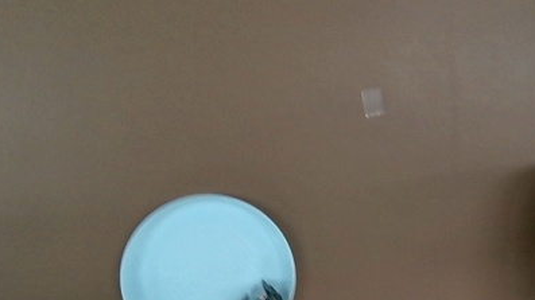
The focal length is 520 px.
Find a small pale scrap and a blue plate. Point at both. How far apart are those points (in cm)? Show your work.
Small pale scrap: pixel (371, 101), depth ≈ 58.8 cm
Blue plate: pixel (196, 272), depth ≈ 58.1 cm
Gap across the image ≈ 27.4 cm
Depth gap = 58.8 − 58.1 = 0.7 cm
Straight-line distance = √(gap across the image² + depth gap²) = √(27.4² + 0.7²) = 27.4 cm
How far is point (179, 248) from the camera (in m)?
0.57
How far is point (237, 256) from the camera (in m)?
0.59
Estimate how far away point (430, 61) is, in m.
0.59
